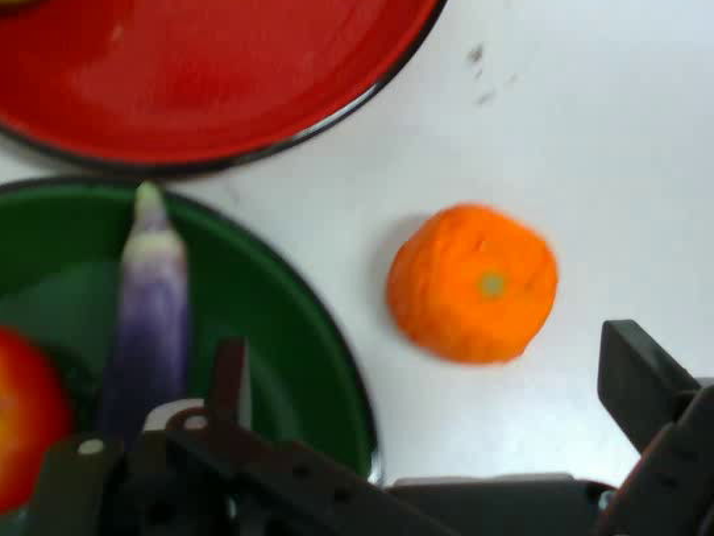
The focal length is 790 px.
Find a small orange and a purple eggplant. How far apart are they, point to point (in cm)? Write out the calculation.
Small orange: at (472, 281), depth ≈ 27.6 cm
Purple eggplant: at (144, 377), depth ≈ 26.7 cm
Offset across the image ≈ 11.6 cm
Depth offset = 27.6 - 26.7 = 0.9 cm
Distance = √(offset across the image² + depth offset²) = √(11.6² + 0.9²) = 11.6 cm
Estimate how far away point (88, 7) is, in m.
0.333
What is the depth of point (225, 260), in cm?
29.4
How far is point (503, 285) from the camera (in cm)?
27.7
